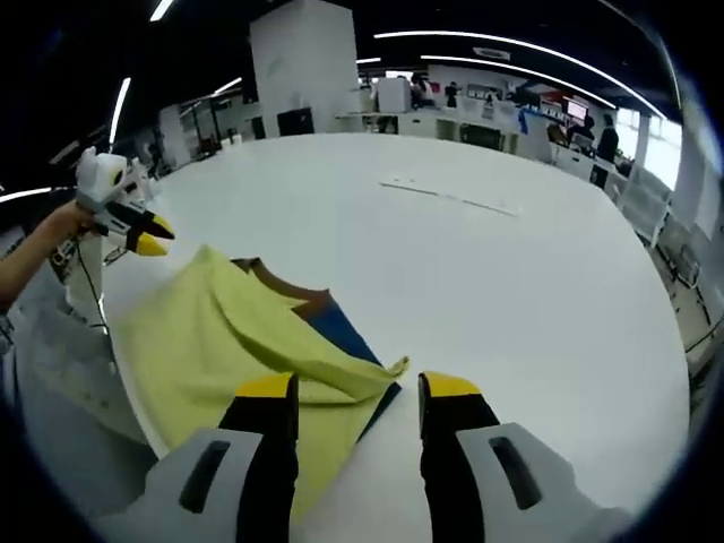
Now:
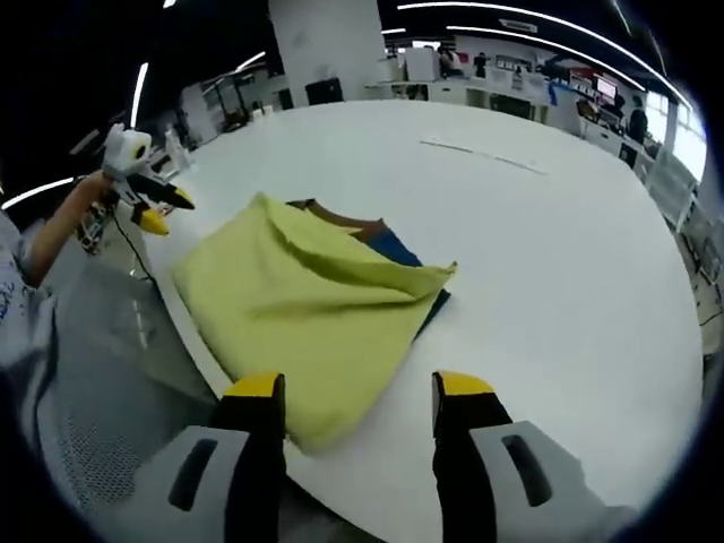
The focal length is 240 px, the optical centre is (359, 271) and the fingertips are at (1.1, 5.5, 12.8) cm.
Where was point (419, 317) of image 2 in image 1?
[361, 419]
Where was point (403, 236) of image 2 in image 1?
[349, 312]
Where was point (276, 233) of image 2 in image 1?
[215, 303]
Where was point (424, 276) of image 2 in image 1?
[366, 380]
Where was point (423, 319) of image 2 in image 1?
[367, 420]
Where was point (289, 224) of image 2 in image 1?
[229, 292]
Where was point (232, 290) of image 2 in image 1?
[172, 363]
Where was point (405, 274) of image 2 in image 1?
[346, 376]
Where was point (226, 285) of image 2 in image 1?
[167, 356]
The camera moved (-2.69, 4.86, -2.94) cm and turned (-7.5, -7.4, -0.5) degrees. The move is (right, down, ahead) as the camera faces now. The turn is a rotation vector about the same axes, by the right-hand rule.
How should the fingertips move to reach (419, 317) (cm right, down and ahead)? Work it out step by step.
Match in image 1: (361, 419)
Lens distortion: too large to triangulate
Depth by eye ≈ 18.8 cm
Right of the camera ≈ 4.9 cm
Down from the camera ≈ 3.7 cm
From the fingertips = (right, down, depth) - fingertips = (4.9, 3.7, 18.8) - (1.1, 5.5, 12.8) = (3.8, -1.8, 6.0) cm
Between the fingers? no
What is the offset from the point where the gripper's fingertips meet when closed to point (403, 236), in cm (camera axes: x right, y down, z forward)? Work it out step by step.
Match in image 1: (349, 312)
Lens distortion: small
Without the rotation = (349, 312) rotated by (7.5, 7.4, 0.5) degrees = (380, 280)
Shift in y = 280 - 236 = 44 px
Pixels from centre = 280 - 271 = 9 px
Depth = (focal length · move down - pixels from centre · move ahead) / shift = (240 · 4.86 - 9 · (-2.94)) / 44 = (1166.4 - (-26.46)) / 44 = 1192.86 / 44 = 27.1 cm
Right of the camera = (x - centre x) · depth / focal length = (403 - 359) · 27.1 / 240 = 5.0 cm
Down from the camera = (y - centre y) · depth / focal length = (236 - 271) · 27.1 / 240 = -4.0 cm
From the fingertips = (right, down, depth) - fingertips = (5.0, -4.0, 27.1) - (1.1, 5.5, 12.8) = (3.9, -9.5, 14.3) cm
Between the fingers? no
